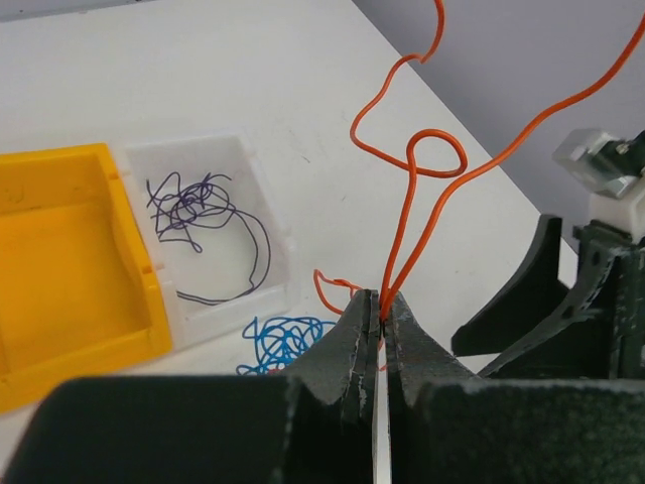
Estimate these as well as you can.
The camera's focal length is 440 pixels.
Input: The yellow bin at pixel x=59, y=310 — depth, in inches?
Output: 14.4 inches
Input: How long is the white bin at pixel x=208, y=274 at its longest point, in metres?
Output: 0.183 metres
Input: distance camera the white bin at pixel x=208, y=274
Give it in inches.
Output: 16.9 inches
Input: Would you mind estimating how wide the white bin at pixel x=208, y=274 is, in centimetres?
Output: 11.3 centimetres
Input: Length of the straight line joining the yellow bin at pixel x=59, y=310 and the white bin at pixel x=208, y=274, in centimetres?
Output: 12.3 centimetres
